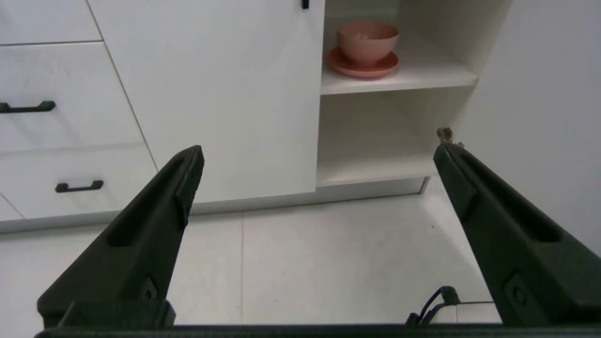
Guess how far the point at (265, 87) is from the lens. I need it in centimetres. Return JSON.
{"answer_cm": 62.0}

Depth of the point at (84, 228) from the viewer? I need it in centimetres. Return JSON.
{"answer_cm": 87.9}

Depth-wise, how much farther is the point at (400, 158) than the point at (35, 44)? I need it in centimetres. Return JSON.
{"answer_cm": 38.6}

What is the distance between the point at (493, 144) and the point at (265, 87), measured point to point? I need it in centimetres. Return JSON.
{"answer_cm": 52.4}

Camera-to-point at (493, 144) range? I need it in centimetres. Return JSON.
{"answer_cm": 69.0}

